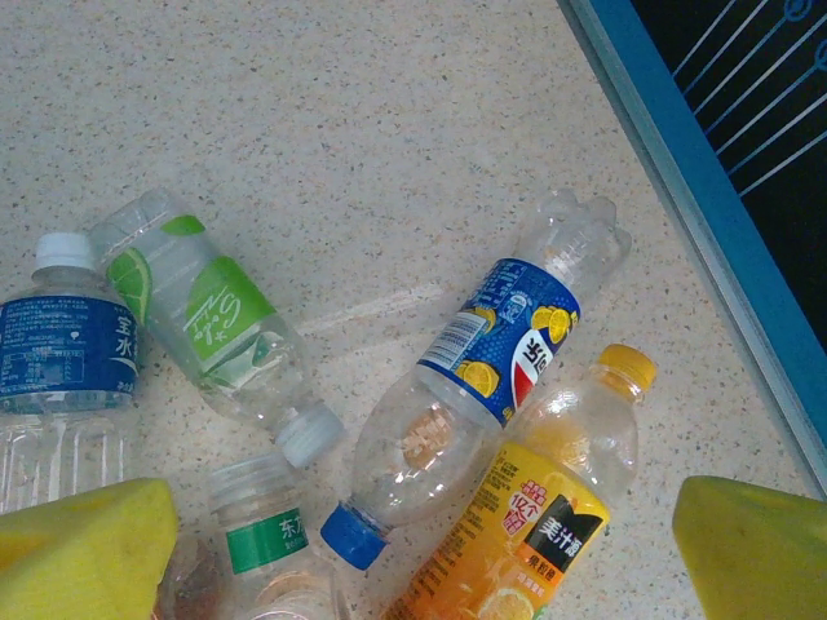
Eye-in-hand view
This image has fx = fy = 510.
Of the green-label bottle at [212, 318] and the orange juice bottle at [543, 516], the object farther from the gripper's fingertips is the green-label bottle.
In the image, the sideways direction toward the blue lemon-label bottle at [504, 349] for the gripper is right.
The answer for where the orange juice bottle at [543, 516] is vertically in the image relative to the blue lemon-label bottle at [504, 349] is down.
